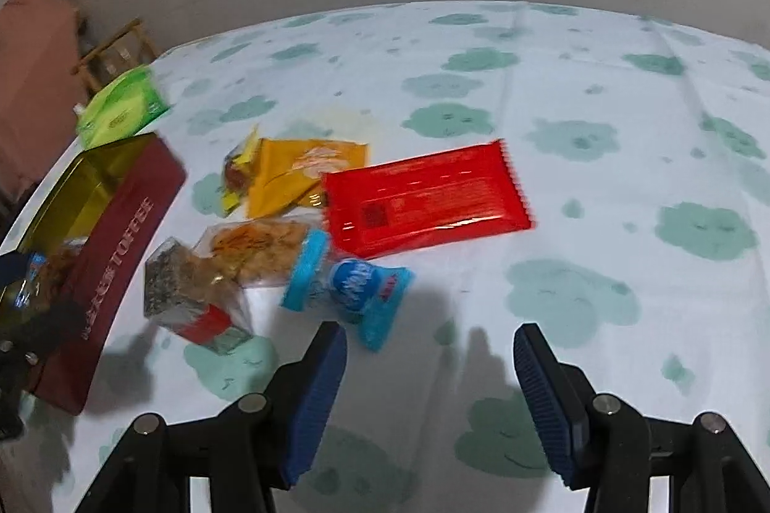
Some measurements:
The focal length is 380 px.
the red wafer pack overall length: 106 mm
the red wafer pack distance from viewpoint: 204 mm
